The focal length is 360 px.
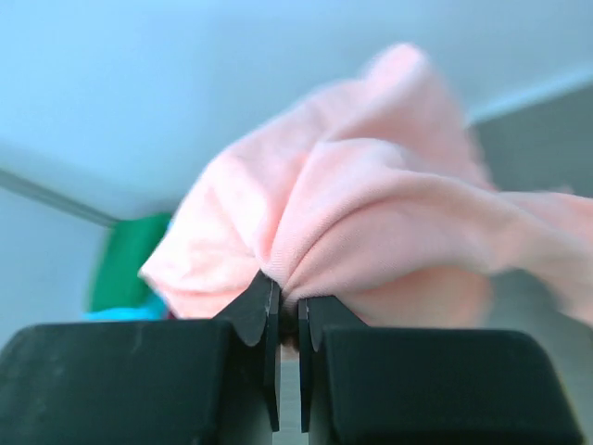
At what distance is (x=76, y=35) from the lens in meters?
0.51

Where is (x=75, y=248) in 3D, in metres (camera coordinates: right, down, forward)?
(-0.543, 0.065, 0.878)

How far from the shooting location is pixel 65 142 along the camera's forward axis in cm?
72.0

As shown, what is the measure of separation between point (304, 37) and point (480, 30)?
0.25 metres

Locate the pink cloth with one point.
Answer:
(371,222)

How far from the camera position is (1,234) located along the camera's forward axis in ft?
2.48

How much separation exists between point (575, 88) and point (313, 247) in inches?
26.53

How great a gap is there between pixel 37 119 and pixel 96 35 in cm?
26.0

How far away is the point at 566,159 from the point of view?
0.54 metres

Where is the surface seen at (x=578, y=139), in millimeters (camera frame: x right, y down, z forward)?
(421, -124, 538)

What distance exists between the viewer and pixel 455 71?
1.858ft

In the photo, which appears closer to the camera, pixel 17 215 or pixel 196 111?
pixel 196 111

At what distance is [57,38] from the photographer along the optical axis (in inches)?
20.25

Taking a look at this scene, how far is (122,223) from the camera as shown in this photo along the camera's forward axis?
0.87 metres

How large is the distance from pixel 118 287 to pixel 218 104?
1.413 feet

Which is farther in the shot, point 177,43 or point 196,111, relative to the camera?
point 196,111

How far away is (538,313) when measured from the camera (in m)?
0.48

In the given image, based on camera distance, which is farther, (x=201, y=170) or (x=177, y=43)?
(x=201, y=170)
